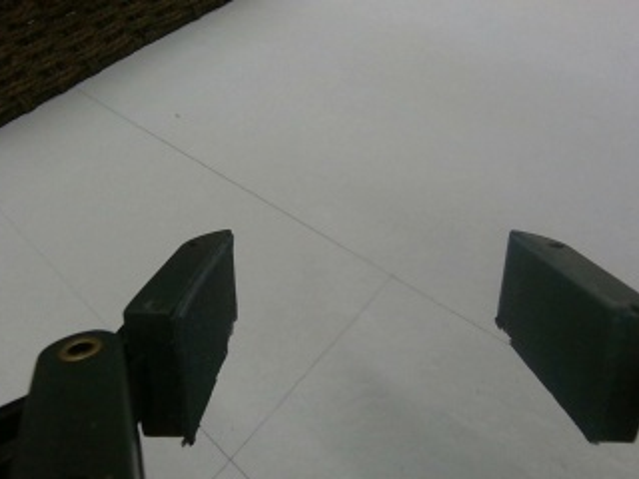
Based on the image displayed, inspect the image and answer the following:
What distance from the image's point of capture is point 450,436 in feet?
0.466

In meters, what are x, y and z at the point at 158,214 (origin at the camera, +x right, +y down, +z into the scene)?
(-0.084, -0.013, 0.227)

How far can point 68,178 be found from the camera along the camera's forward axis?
0.257m

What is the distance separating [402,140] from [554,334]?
0.567 feet

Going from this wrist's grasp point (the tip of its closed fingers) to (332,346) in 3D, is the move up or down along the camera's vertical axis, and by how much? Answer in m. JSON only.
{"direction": "down", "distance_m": 0.035}

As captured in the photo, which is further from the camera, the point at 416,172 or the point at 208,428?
the point at 416,172

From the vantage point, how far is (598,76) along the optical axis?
0.248 m

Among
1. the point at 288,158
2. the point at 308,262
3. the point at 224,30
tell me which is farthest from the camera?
the point at 224,30

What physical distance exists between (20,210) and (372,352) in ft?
0.696

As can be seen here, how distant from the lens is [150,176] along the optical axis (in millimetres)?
247

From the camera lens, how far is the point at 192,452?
151 millimetres

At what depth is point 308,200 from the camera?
0.717 feet

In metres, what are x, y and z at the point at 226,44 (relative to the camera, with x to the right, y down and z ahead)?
(-0.071, -0.149, 0.333)

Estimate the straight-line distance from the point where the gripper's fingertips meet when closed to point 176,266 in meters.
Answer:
0.048

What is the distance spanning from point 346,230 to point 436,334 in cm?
6.4

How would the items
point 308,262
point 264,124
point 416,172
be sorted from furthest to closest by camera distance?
point 264,124 → point 416,172 → point 308,262

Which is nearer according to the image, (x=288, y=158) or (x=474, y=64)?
(x=288, y=158)

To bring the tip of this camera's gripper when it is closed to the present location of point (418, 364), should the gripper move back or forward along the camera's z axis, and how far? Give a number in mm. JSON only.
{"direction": "forward", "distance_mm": 47}

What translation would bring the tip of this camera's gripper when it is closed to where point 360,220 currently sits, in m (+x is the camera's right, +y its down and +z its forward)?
(0.008, -0.015, 0.093)

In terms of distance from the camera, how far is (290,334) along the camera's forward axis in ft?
0.571

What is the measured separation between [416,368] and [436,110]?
15.5cm

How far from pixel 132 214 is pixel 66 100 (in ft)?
0.475

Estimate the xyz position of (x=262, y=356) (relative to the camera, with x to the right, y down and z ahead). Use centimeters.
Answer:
(-2.2, 4.6, 17.0)

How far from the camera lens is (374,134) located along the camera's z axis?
243 mm

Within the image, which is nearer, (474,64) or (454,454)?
(454,454)

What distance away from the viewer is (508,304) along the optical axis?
3.81 inches

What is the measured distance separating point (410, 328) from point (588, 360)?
99mm
